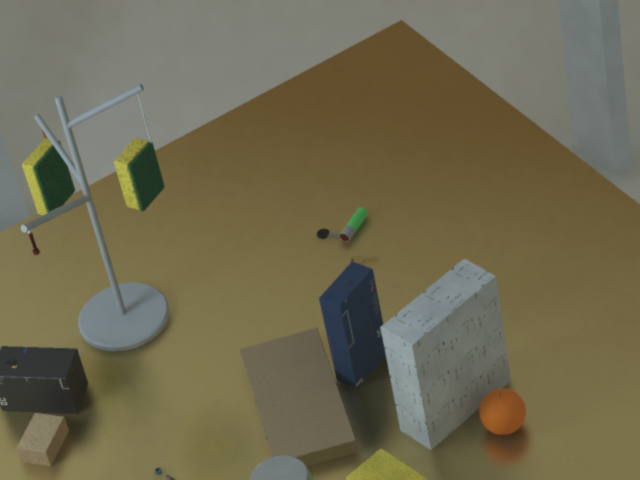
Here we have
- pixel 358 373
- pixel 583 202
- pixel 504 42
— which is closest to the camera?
pixel 358 373

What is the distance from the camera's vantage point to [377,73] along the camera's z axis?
3886mm

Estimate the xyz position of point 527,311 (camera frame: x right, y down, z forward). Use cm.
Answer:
(31.3, 10.8, 340.4)

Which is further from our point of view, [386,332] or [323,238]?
[323,238]

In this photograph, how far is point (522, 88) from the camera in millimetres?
4802

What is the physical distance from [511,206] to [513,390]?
1.316 feet

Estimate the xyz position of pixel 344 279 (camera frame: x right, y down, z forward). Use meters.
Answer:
(0.035, 0.057, 3.264)

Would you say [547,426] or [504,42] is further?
[504,42]

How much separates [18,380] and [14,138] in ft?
5.433

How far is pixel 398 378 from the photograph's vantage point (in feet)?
10.409

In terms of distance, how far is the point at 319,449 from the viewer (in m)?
3.227

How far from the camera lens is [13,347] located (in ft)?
11.180

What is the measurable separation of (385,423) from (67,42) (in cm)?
213.9

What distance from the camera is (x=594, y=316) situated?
337.5cm

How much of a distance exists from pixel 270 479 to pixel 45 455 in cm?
43.4

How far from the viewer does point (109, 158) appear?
4.845 m

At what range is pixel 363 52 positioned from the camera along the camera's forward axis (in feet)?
12.911
